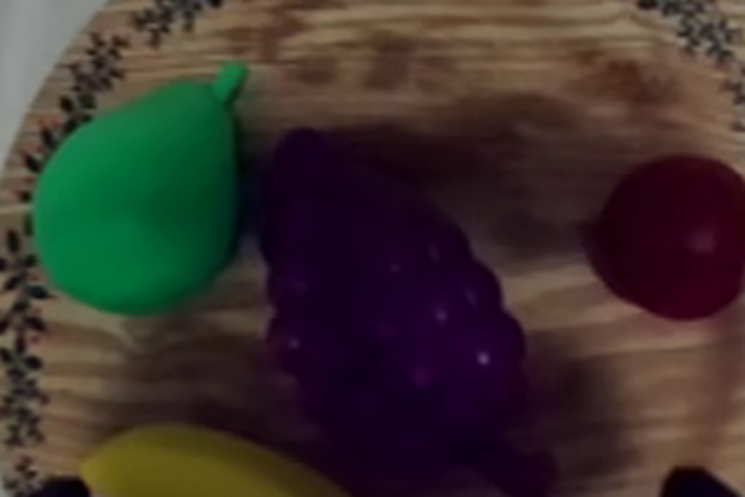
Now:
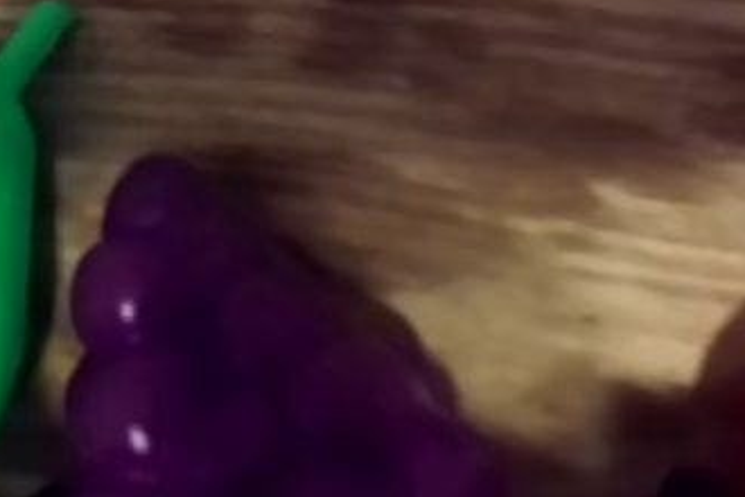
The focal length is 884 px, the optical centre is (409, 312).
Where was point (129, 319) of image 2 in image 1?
[296, 188]
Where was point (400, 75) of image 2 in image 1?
[414, 84]
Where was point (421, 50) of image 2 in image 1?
[423, 71]
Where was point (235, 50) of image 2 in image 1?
[332, 80]
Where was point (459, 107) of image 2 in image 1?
[445, 96]
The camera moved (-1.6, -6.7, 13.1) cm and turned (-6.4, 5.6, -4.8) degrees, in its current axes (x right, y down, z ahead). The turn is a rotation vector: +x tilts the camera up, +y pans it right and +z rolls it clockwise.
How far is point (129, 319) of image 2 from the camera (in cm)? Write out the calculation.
In image 1: (296, 188)
Lens distortion: too large to triangulate
Estimated depth ≈ 10.9 cm
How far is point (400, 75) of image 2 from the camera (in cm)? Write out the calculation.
In image 1: (414, 84)
Lens distortion: small
Without the rotation = (414, 84) rotated by (6.4, -5.6, 4.8) degrees = (350, -28)
Disparity in y = -28 - 75 = -103 px
Pixels from centre = -28 - 312 = -340 px
Depth = (focal length · move down - pixels from centre · move ahead) / disparity = (884 · (-6.7) - (-340) · 13.1) / (-103) = (-5922.8 - (-4454)) / (-103) = -1468.8 / (-103) = 14.3 cm
